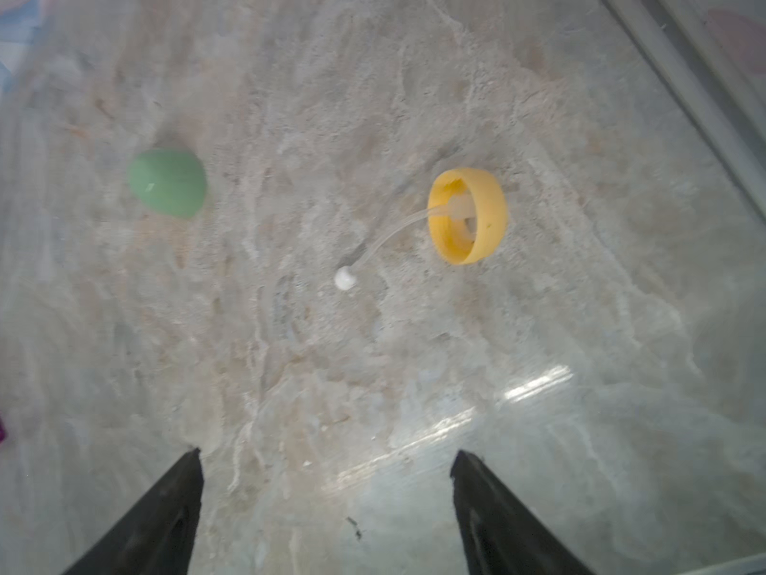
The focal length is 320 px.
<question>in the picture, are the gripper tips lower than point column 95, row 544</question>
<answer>No.</answer>
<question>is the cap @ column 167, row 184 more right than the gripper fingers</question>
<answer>no</answer>
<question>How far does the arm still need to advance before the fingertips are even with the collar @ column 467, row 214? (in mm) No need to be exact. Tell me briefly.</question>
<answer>171 mm in the pointing direction.</answer>
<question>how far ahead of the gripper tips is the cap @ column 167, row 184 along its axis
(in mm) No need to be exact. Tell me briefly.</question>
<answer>That'd be 234 mm.</answer>
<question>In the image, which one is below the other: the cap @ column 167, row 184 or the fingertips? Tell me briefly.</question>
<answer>In the image, the fingertips are below the cap @ column 167, row 184.</answer>
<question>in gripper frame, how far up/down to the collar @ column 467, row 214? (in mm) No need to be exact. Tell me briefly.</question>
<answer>You'd move 28 mm up.</answer>
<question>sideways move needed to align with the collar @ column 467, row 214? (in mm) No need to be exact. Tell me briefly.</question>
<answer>That's 94 mm to the right.</answer>
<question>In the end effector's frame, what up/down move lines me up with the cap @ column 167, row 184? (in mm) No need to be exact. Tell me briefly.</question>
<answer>Move 36 mm up.</answer>
